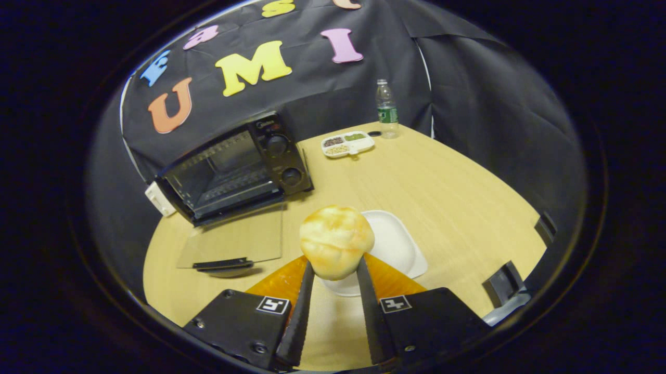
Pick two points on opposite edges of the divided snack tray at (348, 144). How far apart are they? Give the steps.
Actual span ≈ 15.6 cm
Edges: (322, 150), (372, 138)
Span in pixels = √((372 - 322)² + (150 - 138)²) = 51 px
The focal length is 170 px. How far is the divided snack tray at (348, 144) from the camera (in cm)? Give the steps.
Distance = focal length · actual span / span in pixels = 170 · 15.6 / 51 = 52.0 cm
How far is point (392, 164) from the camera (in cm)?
38.2
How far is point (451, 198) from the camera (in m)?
0.26
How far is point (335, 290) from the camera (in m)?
0.18
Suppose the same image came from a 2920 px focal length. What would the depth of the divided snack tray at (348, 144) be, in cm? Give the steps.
Distance = focal length · actual span / span in pixels = 2920 · 15.6 / 51 = 893.2 cm
